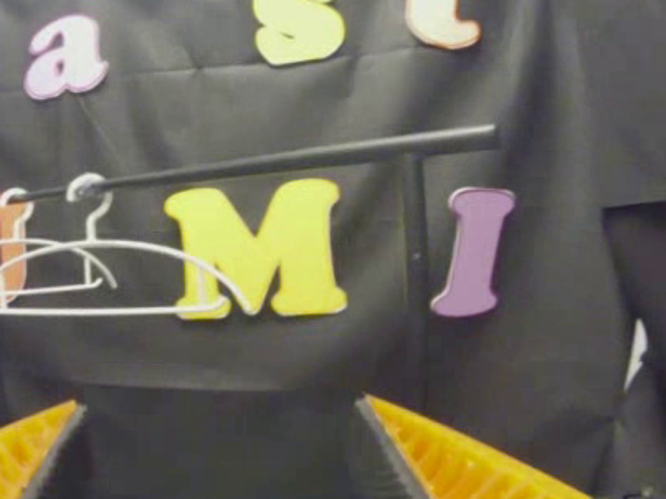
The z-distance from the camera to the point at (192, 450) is 106 cm.
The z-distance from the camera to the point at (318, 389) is 107 cm.
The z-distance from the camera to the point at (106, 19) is 106 cm.
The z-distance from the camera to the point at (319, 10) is 106 cm.
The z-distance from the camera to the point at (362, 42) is 107 cm.
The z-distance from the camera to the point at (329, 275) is 105 cm.
